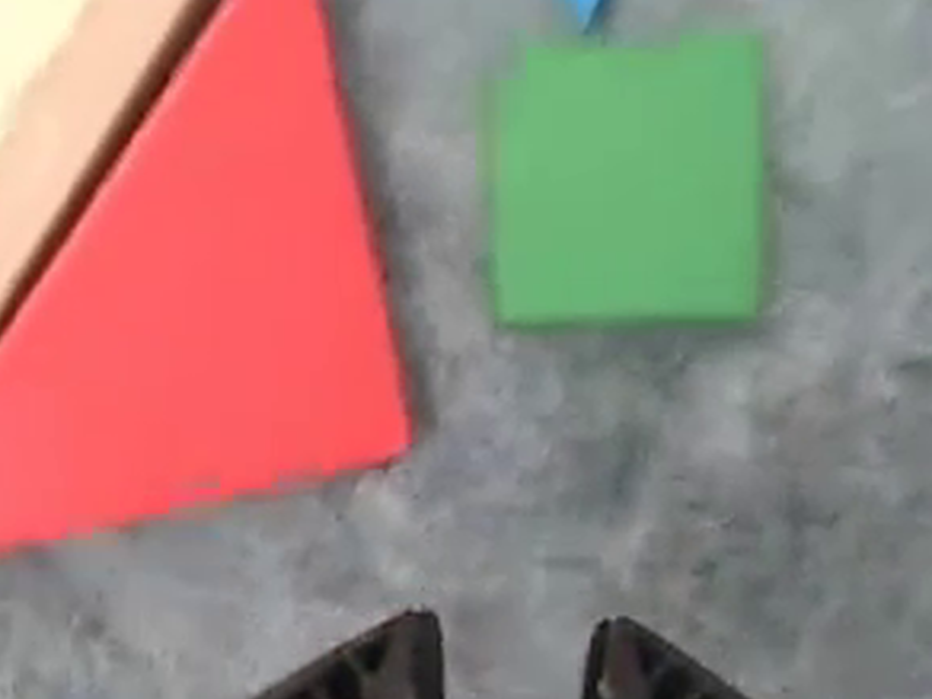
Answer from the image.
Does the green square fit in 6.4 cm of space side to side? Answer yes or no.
Yes.
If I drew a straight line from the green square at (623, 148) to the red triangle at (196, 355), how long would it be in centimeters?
6.1 cm.
